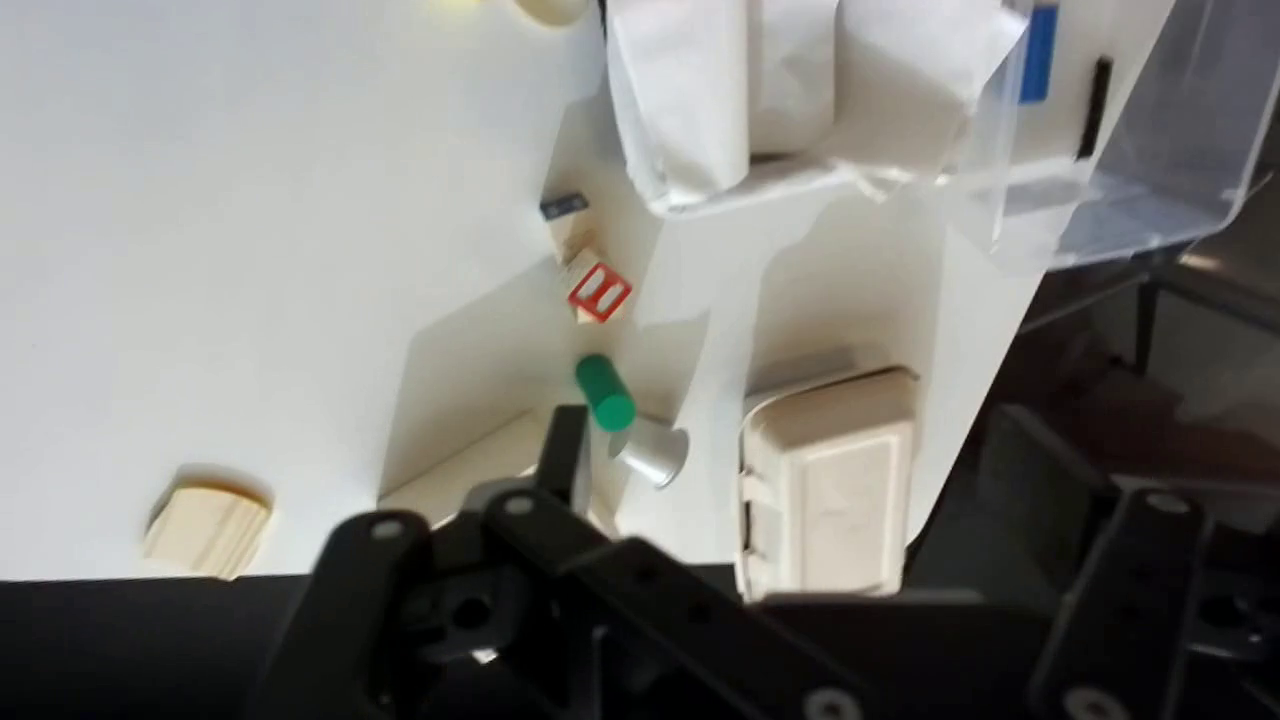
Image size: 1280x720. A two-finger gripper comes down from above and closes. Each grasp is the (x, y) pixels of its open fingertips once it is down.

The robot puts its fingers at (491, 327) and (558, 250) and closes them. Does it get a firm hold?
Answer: No

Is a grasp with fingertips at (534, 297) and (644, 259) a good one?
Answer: Yes

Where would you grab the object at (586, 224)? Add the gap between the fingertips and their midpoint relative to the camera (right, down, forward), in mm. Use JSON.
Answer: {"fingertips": [[535, 272], [611, 236]], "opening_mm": 53, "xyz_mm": [-45, -68, 462]}

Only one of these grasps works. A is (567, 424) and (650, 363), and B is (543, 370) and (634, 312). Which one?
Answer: A

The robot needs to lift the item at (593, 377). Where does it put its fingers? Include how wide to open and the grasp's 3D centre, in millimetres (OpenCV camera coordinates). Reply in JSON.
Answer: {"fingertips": [[575, 403], [636, 374]], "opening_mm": 46, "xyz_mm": [-27, 18, 507]}

